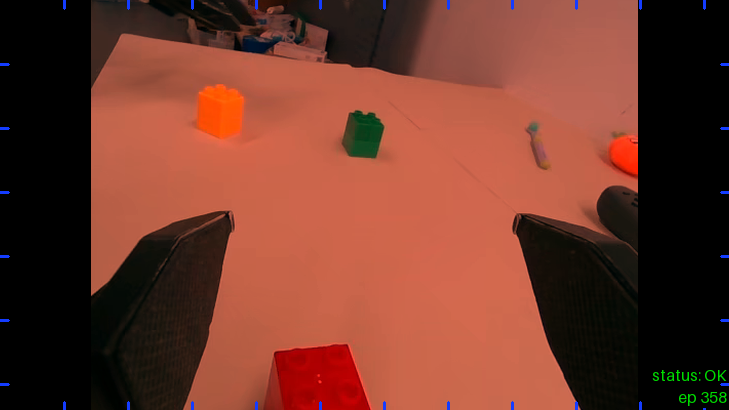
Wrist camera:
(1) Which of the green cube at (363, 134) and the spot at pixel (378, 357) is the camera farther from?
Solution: The green cube at (363, 134)
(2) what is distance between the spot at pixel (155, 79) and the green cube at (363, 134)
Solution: 0.257 meters
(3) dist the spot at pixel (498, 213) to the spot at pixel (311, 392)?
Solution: 0.290 meters
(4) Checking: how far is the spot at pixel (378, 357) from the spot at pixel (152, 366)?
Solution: 0.161 meters
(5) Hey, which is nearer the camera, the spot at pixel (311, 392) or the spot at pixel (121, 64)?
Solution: The spot at pixel (311, 392)
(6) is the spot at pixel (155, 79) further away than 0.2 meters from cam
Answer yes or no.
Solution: Yes
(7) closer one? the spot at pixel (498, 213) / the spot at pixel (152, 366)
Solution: The spot at pixel (152, 366)
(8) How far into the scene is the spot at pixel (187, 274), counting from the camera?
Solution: 0.073 meters
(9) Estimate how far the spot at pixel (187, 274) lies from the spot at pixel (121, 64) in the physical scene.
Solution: 0.515 meters
